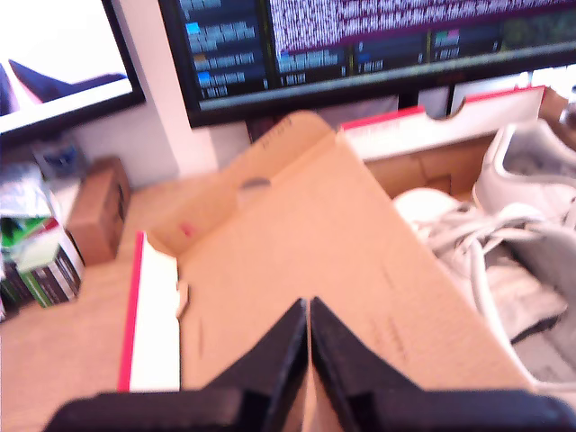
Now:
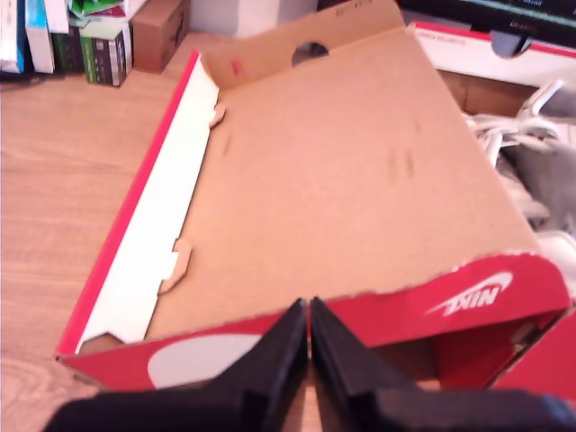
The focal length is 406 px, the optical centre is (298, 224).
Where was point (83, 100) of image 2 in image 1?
[42, 334]
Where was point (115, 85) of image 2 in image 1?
[71, 299]
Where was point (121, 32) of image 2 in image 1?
[59, 248]
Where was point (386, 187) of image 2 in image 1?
hidden
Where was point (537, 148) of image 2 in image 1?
[523, 240]
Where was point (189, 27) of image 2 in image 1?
[131, 188]
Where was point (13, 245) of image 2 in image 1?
out of view
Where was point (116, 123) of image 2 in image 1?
[82, 350]
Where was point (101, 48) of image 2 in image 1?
[43, 275]
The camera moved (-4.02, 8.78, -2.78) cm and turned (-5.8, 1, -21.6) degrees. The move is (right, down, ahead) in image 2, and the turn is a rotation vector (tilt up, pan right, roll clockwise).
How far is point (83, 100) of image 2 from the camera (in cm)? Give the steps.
Match in image 1: (42, 334)
Lens distortion: small
Without the rotation = (42, 334) rotated by (5.8, -1, 21.6) degrees = (20, 190)
Parallax in y = 190 - 100 = 90 px
Pixels from centre = 190 - 224 = -34 px
Depth = (focal length * move down - pixels from centre * move ahead) / parallax = (406 * 8.78 - (-34) * (-2.78)) / 90 = (3564.68 - 94.52) / 90 = 3470.16 / 90 = 38.6 cm
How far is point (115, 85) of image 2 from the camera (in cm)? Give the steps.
Match in image 1: (71, 299)
Lens distortion: small
Without the rotation = (71, 299) rotated by (5.8, -1, 21.6) degrees = (58, 168)
Parallax in y = 168 - 85 = 83 px
Pixels from centre = 168 - 224 = -56 px
Depth = (focal length * move down - pixels from centre * move ahead) / parallax = (406 * 8.78 - (-56) * (-2.78)) / 83 = (3564.68 - 155.68) / 83 = 3409 / 83 = 41.1 cm
